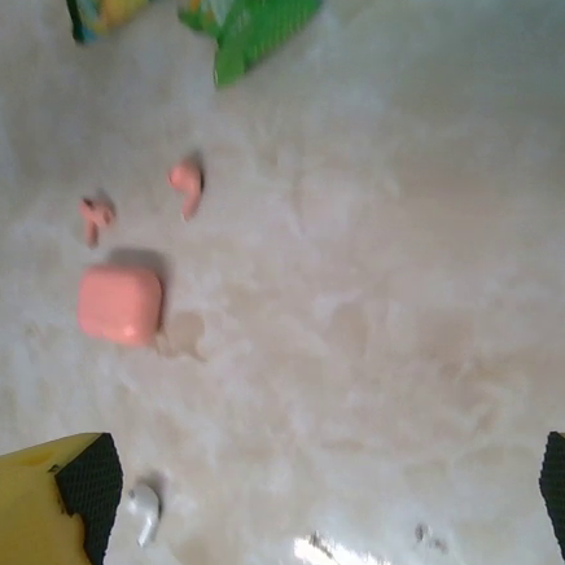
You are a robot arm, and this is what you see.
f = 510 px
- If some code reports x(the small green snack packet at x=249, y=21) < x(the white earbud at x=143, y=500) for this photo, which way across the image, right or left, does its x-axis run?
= left
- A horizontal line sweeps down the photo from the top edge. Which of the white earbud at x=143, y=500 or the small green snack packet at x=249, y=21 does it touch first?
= the small green snack packet
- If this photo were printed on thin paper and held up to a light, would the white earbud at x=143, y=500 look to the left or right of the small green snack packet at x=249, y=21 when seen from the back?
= right
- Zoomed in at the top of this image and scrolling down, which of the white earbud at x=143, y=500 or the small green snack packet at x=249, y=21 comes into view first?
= the small green snack packet
